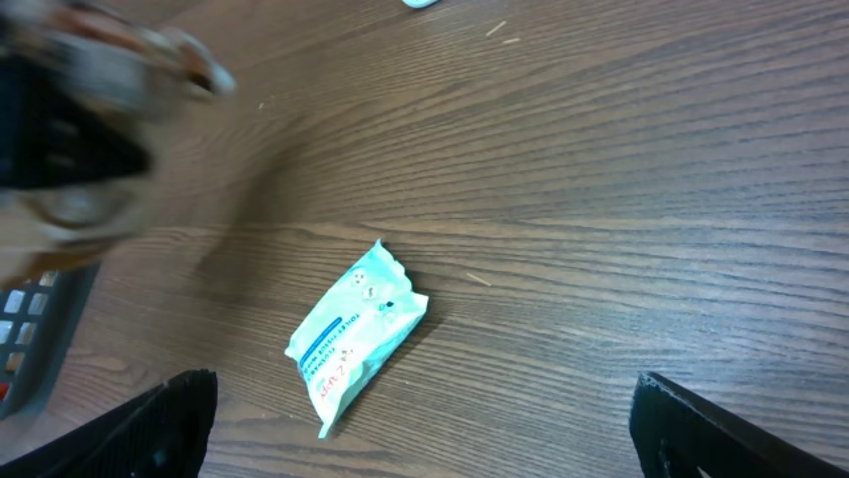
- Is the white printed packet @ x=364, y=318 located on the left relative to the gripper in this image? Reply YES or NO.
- YES
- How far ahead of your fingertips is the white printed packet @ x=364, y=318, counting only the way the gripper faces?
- 17.7cm
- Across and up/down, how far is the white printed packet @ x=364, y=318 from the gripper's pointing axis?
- 4.0cm to the left, 10.4cm down
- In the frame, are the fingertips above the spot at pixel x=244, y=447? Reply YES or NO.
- YES
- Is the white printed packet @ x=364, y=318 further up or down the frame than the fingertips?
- up
